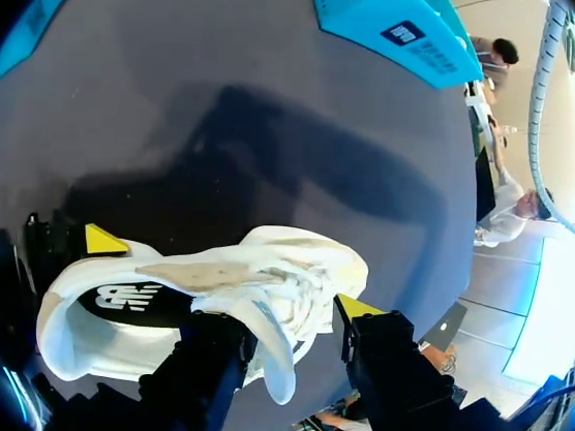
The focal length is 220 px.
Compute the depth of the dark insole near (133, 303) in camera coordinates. Maybe 0.129 meters.
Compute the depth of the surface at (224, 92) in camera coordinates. Maybe 0.181 meters.
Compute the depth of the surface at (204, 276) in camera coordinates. Maybe 0.121 meters.
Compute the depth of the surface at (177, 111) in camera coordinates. Maybe 0.163 meters.
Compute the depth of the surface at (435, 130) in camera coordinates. Maybe 0.368 meters.
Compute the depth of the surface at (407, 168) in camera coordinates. Maybe 0.319 meters.
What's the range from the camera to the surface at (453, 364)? Close to 1.005 meters.
